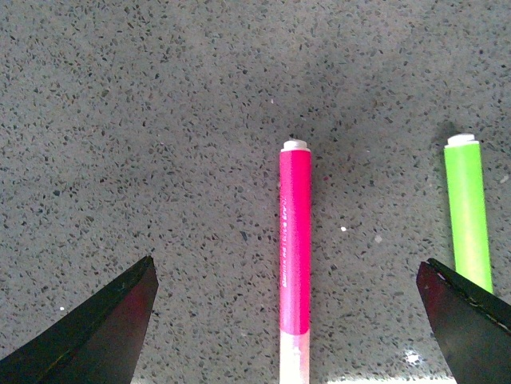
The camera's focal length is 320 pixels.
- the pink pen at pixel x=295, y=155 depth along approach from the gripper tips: 69 millimeters
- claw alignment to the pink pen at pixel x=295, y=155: 11 millimeters right and 9 millimeters up
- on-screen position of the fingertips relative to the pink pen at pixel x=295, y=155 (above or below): below
